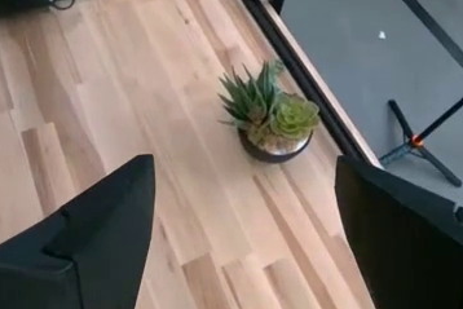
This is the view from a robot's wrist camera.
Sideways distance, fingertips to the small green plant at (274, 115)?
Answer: About 6.9 cm right.
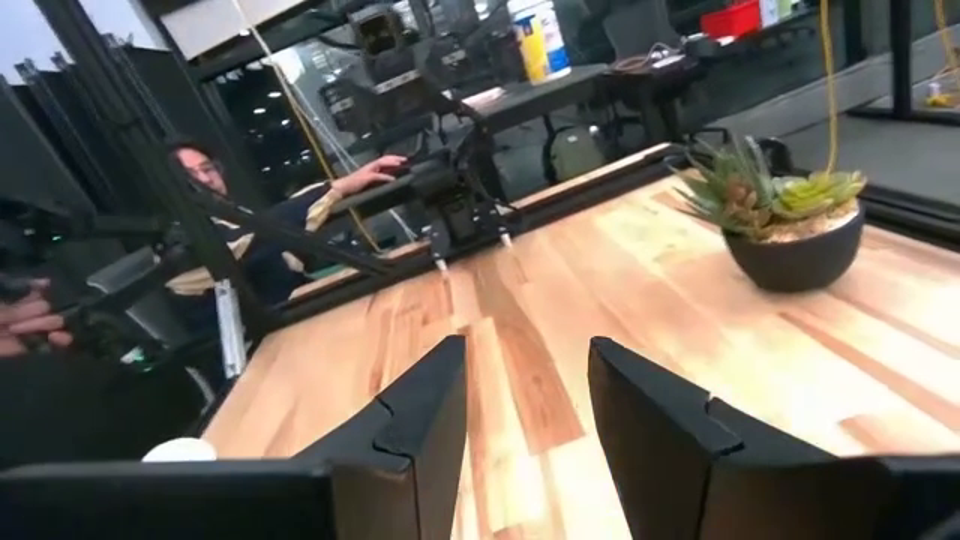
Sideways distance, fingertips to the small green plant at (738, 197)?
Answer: About 19.0 cm right.
